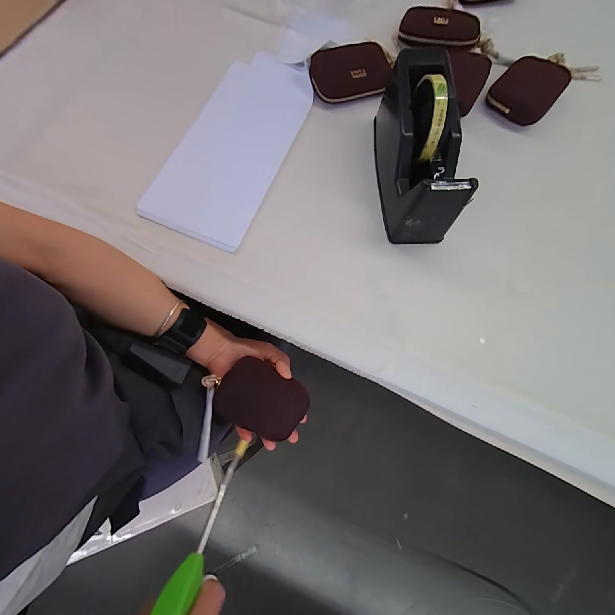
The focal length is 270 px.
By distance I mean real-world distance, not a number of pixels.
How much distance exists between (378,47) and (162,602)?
0.67m

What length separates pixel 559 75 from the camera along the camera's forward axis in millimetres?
388

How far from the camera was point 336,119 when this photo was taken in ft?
1.34

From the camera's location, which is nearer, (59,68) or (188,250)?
(188,250)

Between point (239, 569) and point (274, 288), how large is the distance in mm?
1406

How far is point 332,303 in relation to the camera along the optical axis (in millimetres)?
332

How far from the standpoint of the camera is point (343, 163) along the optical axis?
391 mm

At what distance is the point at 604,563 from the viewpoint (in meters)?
1.23

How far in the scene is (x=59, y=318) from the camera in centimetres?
21.0

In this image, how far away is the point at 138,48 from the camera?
454mm

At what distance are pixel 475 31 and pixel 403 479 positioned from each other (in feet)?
3.84

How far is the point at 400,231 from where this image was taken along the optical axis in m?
0.33

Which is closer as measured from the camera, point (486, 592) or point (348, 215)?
point (348, 215)

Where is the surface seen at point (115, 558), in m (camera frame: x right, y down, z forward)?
(-0.566, 0.739, 0.808)

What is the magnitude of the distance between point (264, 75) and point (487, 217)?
0.38m

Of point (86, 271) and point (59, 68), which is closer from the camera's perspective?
point (86, 271)

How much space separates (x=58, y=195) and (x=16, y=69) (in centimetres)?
22.6

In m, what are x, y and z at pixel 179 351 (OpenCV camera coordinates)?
(-0.156, 0.054, 0.332)

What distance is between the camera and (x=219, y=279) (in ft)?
1.10

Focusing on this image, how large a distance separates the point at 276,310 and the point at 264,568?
1081 millimetres

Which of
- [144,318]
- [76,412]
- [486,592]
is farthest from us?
[486,592]

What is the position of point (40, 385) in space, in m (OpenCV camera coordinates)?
(-0.171, 0.050, 0.176)

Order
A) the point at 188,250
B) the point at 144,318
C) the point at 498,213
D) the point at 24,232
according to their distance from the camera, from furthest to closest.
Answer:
the point at 498,213, the point at 188,250, the point at 144,318, the point at 24,232
